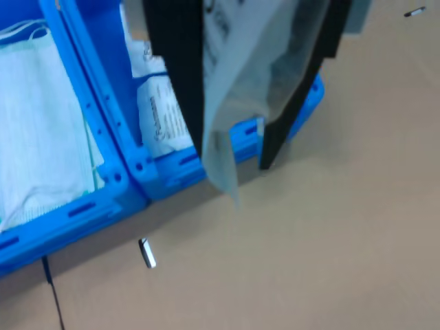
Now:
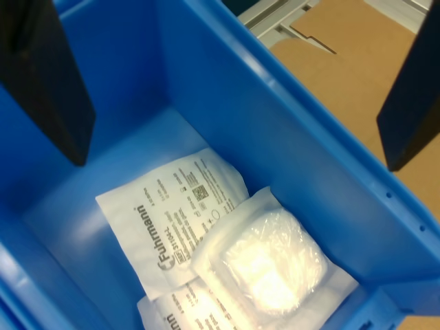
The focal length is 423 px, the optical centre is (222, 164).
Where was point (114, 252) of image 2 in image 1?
[123, 55]
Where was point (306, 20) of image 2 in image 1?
out of view
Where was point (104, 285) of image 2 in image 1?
[111, 71]
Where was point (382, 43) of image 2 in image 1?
out of view
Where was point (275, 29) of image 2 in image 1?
out of view
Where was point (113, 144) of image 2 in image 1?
out of view
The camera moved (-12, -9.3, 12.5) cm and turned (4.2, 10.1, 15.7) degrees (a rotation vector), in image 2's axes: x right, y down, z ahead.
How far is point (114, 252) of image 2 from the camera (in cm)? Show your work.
In image 1: (123, 55)
Lens distortion: small
Corrected for the turn = (123, 55) rotated by (-4.2, -10.1, -15.7) degrees = (19, 124)
Shift in y = 124 - 252 = -128 px
Pixels from centre = 124 - 164 = -40 px
Depth = (focal length · move down - pixels from centre · move ahead) / shift = (423 · (-9.3) - (-40) · 12.5) / (-128) = (-3933.9 - (-500)) / (-128) = -3433.9 / (-128) = 26.8 cm
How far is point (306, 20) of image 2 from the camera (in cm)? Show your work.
In image 1: out of view, so can't triangulate
Depth ≈ 42.1 cm
